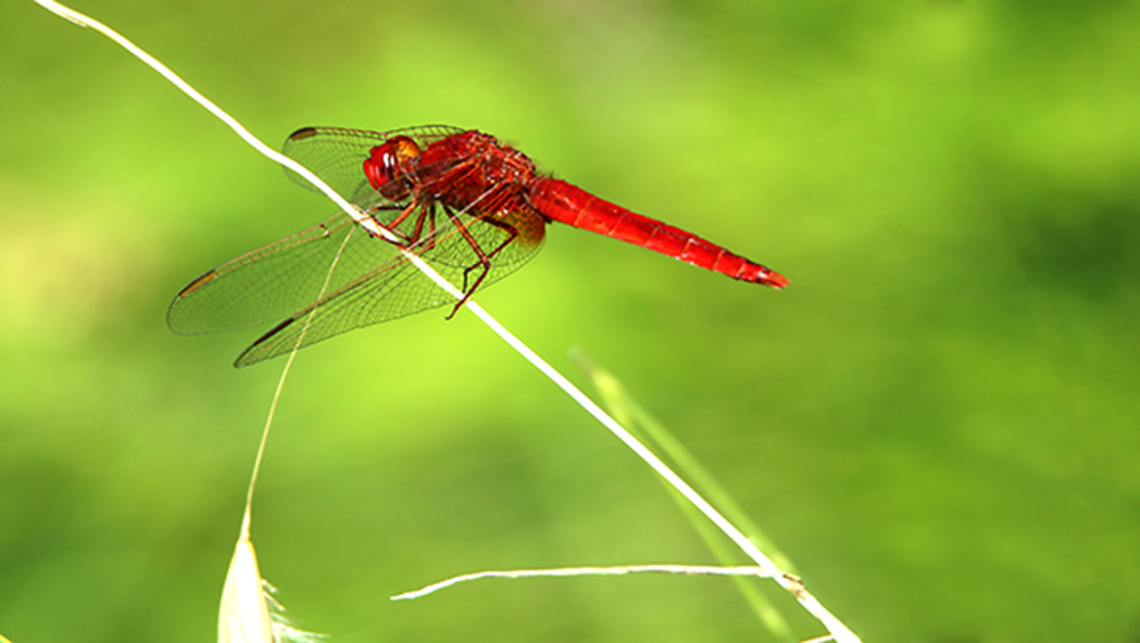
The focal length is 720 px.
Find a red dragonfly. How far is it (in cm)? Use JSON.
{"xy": [426, 220], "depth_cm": 5.9}
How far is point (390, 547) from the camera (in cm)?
4.9
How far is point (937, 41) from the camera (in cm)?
7.1
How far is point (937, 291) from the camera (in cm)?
5.7
